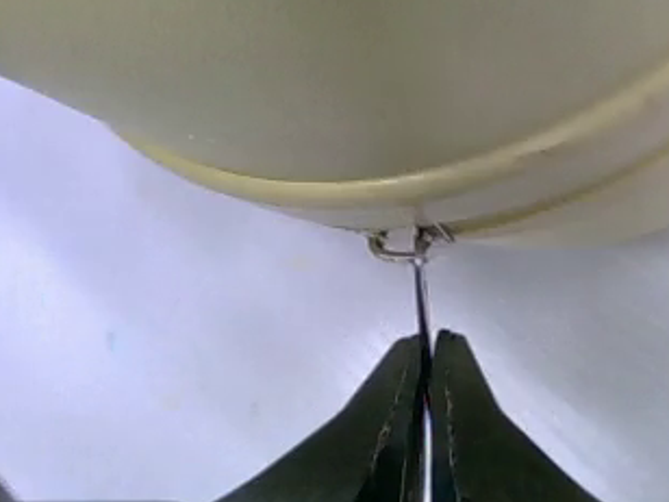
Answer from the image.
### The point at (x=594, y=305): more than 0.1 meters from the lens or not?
Yes

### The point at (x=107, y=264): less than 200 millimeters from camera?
No

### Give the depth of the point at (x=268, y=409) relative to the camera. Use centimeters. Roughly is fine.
It's roughly 29 centimeters from the lens.

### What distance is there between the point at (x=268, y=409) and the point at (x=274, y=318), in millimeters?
Roughly 30 millimeters in a straight line.

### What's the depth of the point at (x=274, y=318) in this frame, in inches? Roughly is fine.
It's roughly 12 inches from the lens.

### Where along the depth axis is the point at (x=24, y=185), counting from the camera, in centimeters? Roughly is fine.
37 centimeters or so.

